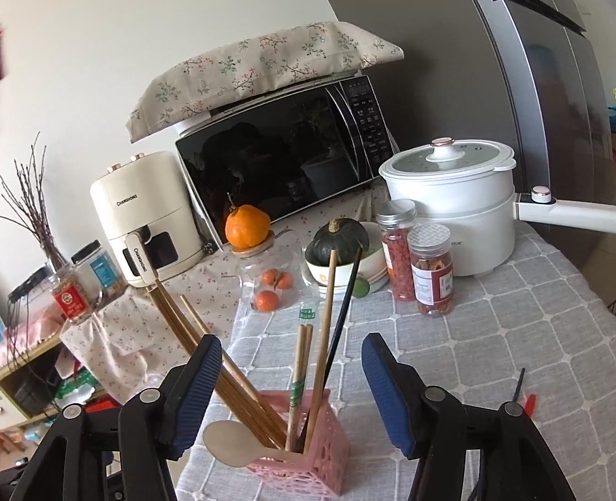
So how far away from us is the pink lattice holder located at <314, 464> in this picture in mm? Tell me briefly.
Approximately 168 mm.
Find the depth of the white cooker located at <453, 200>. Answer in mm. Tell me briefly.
346 mm from the camera.
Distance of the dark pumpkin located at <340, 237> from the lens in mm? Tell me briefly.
Close to 463 mm.
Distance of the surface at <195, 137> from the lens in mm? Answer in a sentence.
Its depth is about 491 mm.
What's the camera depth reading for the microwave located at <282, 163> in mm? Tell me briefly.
Roughly 570 mm from the viewpoint.
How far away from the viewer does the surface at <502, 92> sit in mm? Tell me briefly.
Around 419 mm.
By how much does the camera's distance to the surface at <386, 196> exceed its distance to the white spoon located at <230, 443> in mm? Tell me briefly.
About 542 mm further away.
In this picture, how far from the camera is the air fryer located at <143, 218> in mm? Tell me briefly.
Somewhere near 554 mm.
